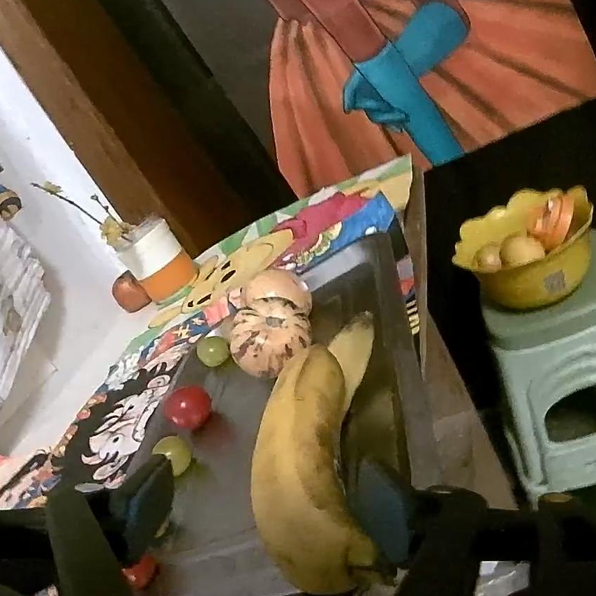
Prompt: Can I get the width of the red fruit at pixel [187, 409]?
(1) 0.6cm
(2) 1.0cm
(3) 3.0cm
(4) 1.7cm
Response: (3) 3.0cm

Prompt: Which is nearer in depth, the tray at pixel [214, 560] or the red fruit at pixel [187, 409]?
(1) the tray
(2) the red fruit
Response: (1) the tray

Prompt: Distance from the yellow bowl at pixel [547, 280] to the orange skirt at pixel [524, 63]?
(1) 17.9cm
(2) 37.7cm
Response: (2) 37.7cm

